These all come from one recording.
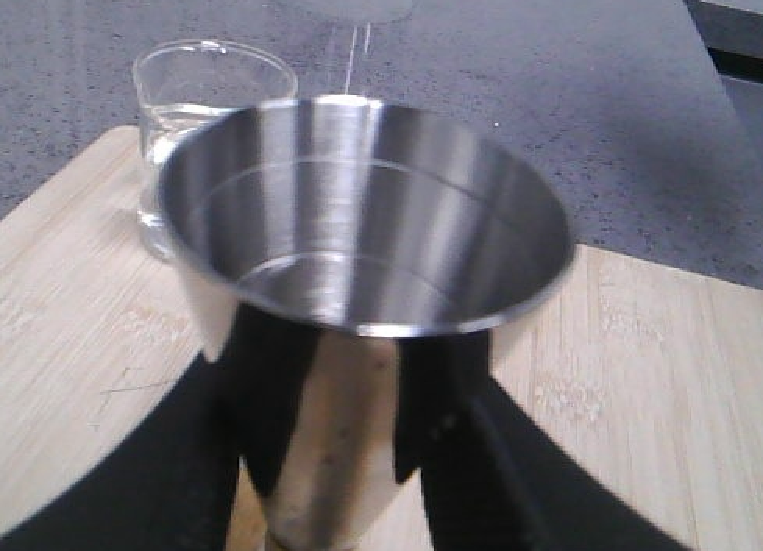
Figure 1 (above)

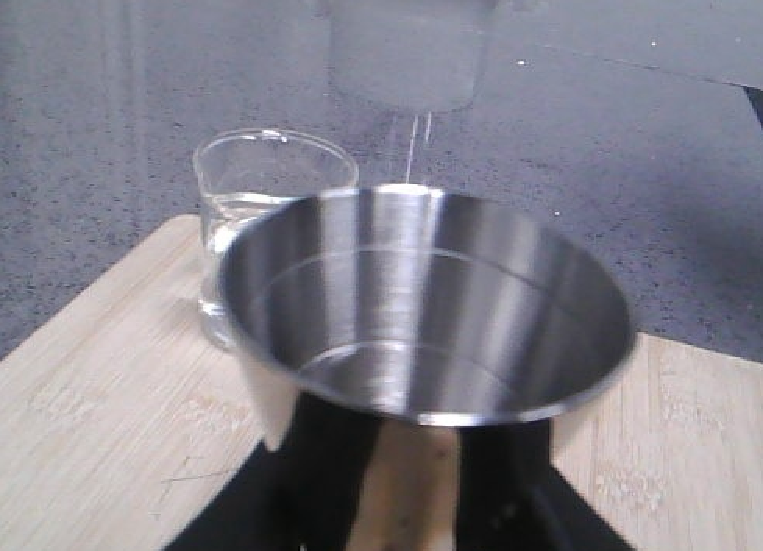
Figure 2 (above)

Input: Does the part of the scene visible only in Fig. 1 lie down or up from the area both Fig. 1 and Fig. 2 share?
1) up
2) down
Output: 2)
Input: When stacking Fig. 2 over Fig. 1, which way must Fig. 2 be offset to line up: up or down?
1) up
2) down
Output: 1)
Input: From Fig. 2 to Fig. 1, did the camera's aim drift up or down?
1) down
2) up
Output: 1)
